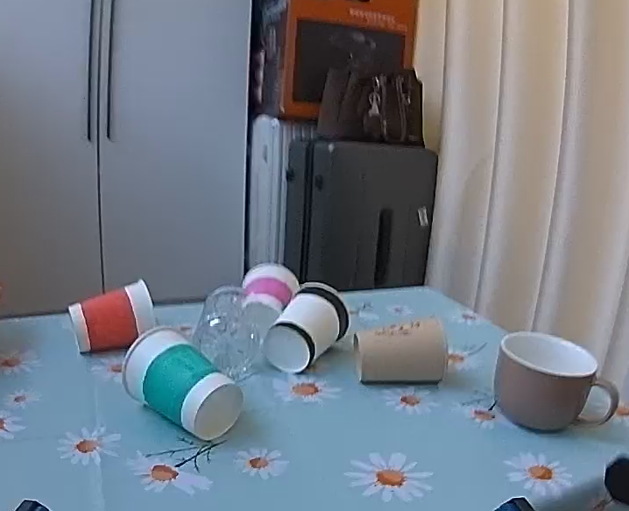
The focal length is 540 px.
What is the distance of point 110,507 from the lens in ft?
1.080

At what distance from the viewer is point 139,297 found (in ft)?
1.925

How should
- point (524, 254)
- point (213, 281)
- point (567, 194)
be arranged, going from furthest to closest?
point (213, 281), point (524, 254), point (567, 194)

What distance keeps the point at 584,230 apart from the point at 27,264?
1.671 meters

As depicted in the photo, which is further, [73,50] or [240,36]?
[240,36]

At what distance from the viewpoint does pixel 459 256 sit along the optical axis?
1538mm

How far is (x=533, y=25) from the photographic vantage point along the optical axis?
1200 millimetres

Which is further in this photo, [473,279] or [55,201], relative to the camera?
[55,201]

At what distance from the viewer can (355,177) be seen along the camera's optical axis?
148.4 centimetres

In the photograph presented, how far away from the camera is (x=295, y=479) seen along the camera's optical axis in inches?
15.19

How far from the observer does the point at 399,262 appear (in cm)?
159.8

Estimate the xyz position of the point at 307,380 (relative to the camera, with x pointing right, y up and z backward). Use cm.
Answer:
(-0.7, -12.9, -54.9)

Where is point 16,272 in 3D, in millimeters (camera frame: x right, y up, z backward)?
(-1008, -23, -1650)

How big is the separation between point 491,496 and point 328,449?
0.140m

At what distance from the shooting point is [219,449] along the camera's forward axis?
1.366 feet

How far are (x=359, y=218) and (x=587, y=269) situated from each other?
0.639 meters

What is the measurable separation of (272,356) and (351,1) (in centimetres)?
137.3

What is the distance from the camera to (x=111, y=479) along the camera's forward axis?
362mm

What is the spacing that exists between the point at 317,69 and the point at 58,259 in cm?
105.2

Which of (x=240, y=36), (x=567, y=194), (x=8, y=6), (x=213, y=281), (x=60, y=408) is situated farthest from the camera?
(x=213, y=281)

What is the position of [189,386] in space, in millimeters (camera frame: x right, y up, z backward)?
(-100, -103, -417)

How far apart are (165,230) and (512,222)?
1129 mm

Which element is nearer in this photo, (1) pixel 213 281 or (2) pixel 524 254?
(2) pixel 524 254
